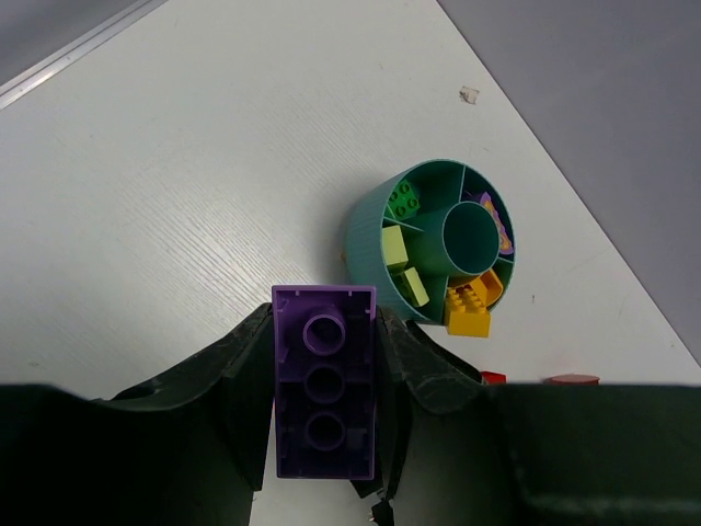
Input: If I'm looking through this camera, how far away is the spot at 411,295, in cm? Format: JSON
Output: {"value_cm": 36.1}
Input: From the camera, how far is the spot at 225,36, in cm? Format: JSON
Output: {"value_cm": 40.7}
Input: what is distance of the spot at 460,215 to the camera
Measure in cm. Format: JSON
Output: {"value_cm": 37.3}
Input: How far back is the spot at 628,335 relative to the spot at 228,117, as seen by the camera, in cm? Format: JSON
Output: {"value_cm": 21.6}
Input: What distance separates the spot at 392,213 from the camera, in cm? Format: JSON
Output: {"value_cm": 39.6}
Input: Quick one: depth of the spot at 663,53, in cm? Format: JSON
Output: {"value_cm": 41.5}
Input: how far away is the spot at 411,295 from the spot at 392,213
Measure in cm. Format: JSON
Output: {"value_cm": 8.2}
